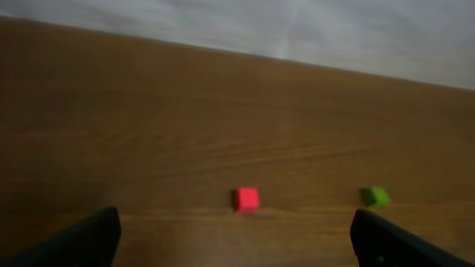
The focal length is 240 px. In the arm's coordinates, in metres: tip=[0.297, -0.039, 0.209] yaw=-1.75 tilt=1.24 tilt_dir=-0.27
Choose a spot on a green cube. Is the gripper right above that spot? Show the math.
Green cube: at (376, 196)
Where the gripper would land: below the image
Offset right in the image ≈ 0.280 m
Offset up in the image ≈ 0.168 m
Image right, in the arm's axes = (cos(yaw), sin(yaw)) = (cos(-1.75), sin(-1.75)) = (-0.178, -0.984)
Image up, in the arm's axes = (-sin(yaw), cos(yaw)) = (0.984, -0.178)
Move = offset right × image right + offset up × image up = 0.280 × (-0.178, -0.984) + 0.168 × (0.984, -0.178) = (0.115, -0.305) m
New position = tip + move = (0.297, -0.039) + (0.115, -0.305) = (0.412, -0.344) m
Distance to move = √(0.115² + (-0.305)²) = 0.326 m
Lined up (within 0.02 m)? 0.326 ≥ 0.02, so no
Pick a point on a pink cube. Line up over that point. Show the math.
Pink cube: at (247, 199)
Where the gripper would land: below the image
Offset right in the image ≈ 0.060 m
Offset up in the image ≈ 0.121 m
Image right, in the arm's axes = (cos(yaw), sin(yaw)) = (cos(-1.75), sin(-1.75)) = (-0.178, -0.984)
Image up, in the arm's axes = (-sin(yaw), cos(yaw)) = (0.984, -0.178)
Move = offset right × image right + offset up × image up = 0.060 × (-0.178, -0.984) + 0.121 × (0.984, -0.178) = (0.108, -0.081) m
New position = tip + move = (0.297, -0.039) + (0.108, -0.081) = (0.405, -0.120) m
Distance to move = √(0.108² + (-0.081)²) = 0.135 m
Already lined up (within 0.02 m)? 0.135 ≥ 0.02, so no
